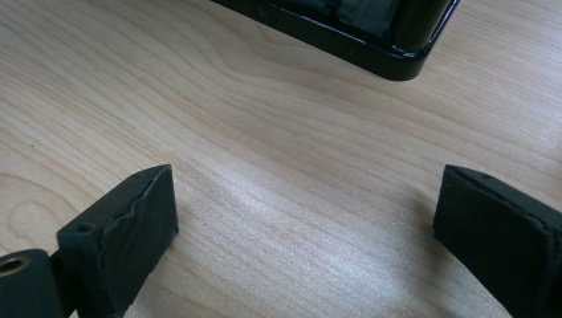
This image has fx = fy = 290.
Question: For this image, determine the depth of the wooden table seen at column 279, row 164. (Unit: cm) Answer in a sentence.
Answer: I'd estimate 10.8 cm.

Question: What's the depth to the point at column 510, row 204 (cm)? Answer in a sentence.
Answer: The point at column 510, row 204 sits about 6.3 cm away.

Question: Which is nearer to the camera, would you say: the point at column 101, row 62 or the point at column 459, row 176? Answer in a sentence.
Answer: The point at column 459, row 176 is in front.

